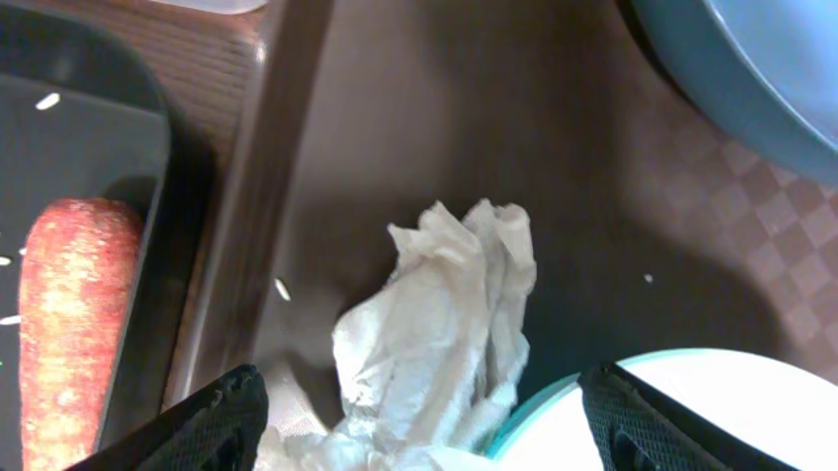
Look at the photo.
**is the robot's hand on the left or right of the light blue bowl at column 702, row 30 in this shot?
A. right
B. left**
B. left

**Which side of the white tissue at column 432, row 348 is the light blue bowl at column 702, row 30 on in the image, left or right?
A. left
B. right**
B. right

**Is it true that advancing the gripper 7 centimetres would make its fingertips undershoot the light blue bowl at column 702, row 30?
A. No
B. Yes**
A. No

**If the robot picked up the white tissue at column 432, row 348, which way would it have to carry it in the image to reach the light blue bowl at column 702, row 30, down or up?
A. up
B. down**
A. up

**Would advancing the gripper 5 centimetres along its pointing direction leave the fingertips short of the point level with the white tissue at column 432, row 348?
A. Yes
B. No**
B. No

